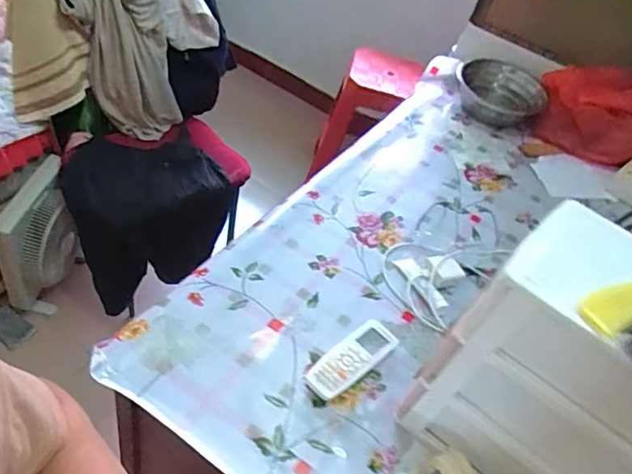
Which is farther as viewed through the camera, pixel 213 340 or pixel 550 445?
pixel 213 340

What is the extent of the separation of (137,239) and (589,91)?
1.171 metres

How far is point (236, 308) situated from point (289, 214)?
0.240m

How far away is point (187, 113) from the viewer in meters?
1.581

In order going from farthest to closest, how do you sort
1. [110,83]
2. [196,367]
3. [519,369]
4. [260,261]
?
1. [110,83]
2. [260,261]
3. [196,367]
4. [519,369]

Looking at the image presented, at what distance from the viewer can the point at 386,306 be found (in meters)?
0.848

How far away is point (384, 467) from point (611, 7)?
110.8 cm

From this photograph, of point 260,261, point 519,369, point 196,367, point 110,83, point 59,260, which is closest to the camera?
point 519,369

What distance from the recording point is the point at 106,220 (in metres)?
1.455

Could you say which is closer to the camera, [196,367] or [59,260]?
[196,367]

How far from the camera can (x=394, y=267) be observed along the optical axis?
2.998 feet

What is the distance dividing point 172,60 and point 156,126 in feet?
0.625

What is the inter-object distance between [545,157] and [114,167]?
41.69 inches

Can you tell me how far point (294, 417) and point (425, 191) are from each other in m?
0.566

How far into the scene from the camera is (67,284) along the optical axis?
4.912 ft

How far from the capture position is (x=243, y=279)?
80.9 cm

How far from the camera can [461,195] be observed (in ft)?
3.652

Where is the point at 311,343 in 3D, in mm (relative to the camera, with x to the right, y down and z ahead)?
(-9, 157, 764)

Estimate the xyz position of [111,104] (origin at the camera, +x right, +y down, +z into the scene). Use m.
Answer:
(-0.523, -0.334, 1.350)

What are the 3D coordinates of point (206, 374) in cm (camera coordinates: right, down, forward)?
(-14.8, 18.4, 68.4)

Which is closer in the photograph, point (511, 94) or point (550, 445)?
point (550, 445)

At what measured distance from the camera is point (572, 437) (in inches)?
22.05

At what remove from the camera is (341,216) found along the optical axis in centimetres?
97.5
